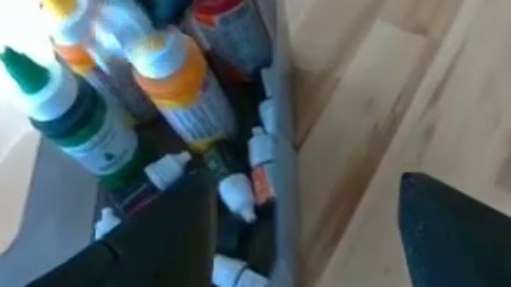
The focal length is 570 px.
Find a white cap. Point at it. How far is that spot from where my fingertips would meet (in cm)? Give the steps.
Where the fingertips would meet: pixel (318, 200), depth ≈ 11.0 cm
White cap: pixel (164, 169), depth ≈ 32.0 cm
Ahead = object depth - fingertip depth = 32.0 - 11.0 = 21.0 cm
Right of the fingertips ≈ -6.8 cm
Down from the fingertips ≈ 1.9 cm
Total distance = √(ahead² + right² + down²) = √(21.0² + (-6.8)² + 1.9²) = 22.2 cm
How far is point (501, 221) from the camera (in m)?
0.08
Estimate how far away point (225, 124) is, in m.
0.31
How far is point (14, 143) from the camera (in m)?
0.38
